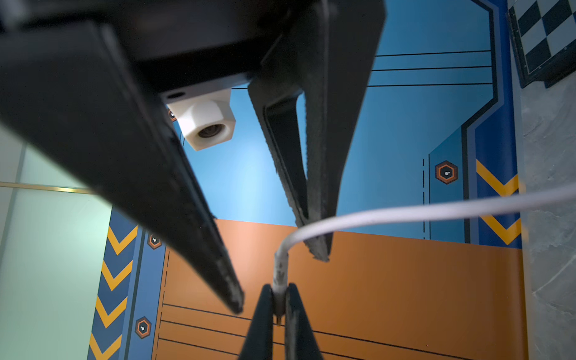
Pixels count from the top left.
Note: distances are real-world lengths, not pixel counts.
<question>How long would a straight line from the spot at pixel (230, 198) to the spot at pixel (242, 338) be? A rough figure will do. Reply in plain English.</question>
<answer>The estimated distance from the spot at pixel (242, 338) to the spot at pixel (230, 198) is 30 cm.</answer>
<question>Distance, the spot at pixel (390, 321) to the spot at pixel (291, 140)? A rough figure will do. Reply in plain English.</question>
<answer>The segment joining the spot at pixel (390, 321) and the spot at pixel (291, 140) has a length of 49 cm.</answer>
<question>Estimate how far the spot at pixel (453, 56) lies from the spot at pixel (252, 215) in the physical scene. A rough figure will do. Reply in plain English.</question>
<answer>The direct distance between the spot at pixel (252, 215) and the spot at pixel (453, 56) works out to 58 cm.</answer>
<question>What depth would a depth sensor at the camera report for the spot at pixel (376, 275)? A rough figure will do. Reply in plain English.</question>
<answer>Judging by eye, the spot at pixel (376, 275) is 45 cm from the camera.</answer>
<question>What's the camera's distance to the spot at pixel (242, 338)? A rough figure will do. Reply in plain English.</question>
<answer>The spot at pixel (242, 338) has a depth from the camera of 48 cm.</answer>
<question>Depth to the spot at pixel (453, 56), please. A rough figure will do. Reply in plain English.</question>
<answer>The image puts the spot at pixel (453, 56) at a depth of 49 cm.</answer>
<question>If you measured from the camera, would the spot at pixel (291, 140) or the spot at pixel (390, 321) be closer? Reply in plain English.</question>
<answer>Comparing how far the spot at pixel (291, 140) and the spot at pixel (390, 321) are from the camera, the nearer is the spot at pixel (291, 140).</answer>
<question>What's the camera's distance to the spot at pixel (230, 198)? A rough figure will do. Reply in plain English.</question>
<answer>The depth of the spot at pixel (230, 198) is 52 cm.</answer>
